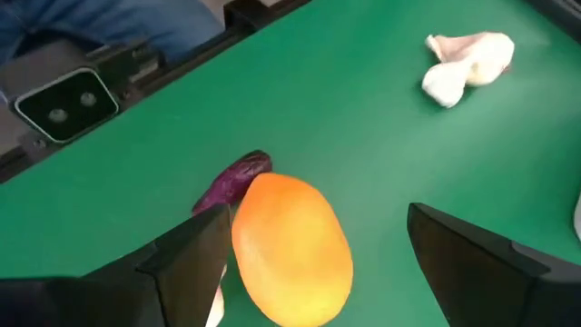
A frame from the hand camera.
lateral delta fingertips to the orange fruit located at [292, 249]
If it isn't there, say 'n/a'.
Left by 10 millimeters

